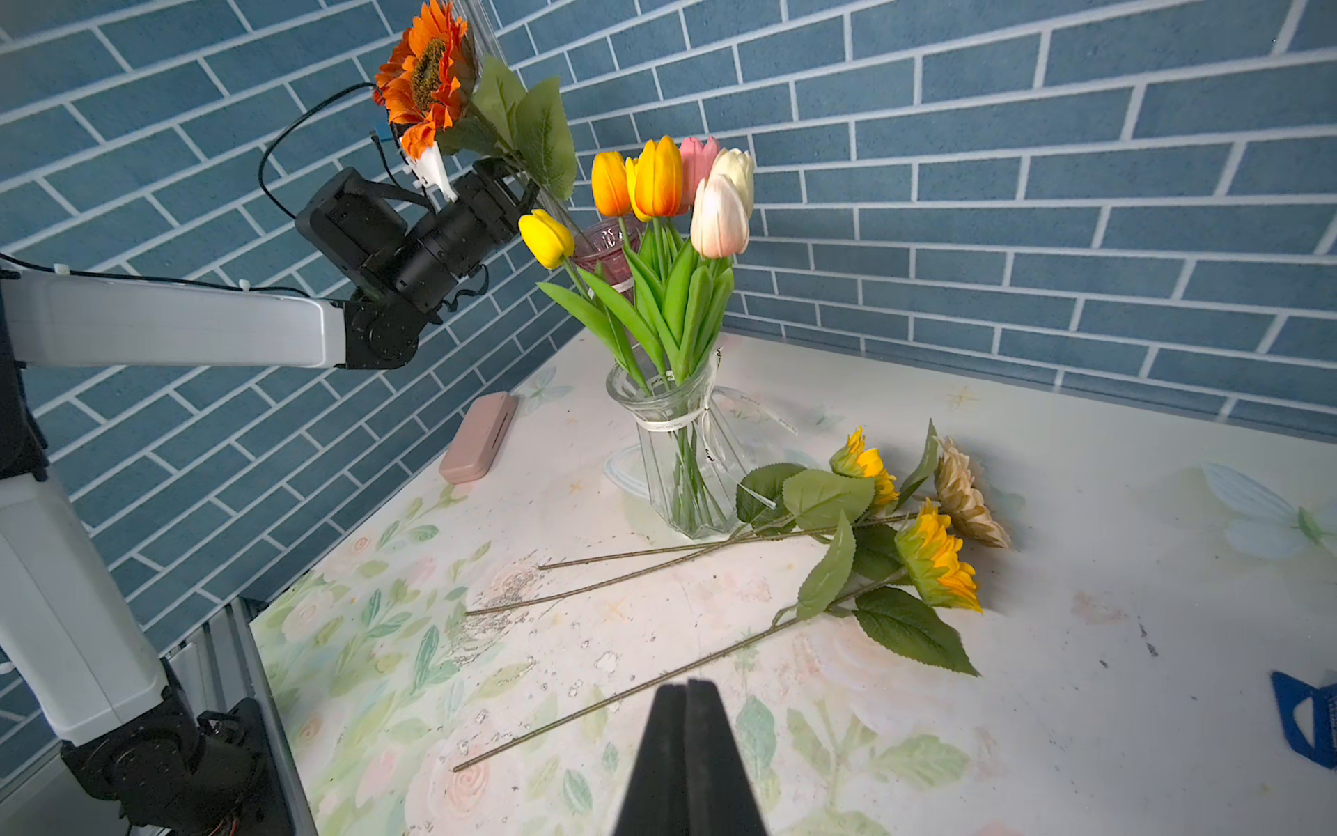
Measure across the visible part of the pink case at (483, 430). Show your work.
True span ≈ 15.6 cm
Edges: (455, 483), (504, 392)
Apparent span = √((504 − 455)² + (483 − 392)²) = 103 px
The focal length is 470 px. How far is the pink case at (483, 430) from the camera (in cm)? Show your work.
Distance from the camera = focal length × true span ÷ apparent span = 470 × 15.6 ÷ 103 = 71.2 cm
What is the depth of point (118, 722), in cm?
35.5
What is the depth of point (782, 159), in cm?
53.7
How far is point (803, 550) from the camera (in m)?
0.458
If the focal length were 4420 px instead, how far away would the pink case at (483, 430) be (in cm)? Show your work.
Distance from the camera = focal length × true span ÷ apparent span = 4420 × 15.6 ÷ 103 = 669.4 cm
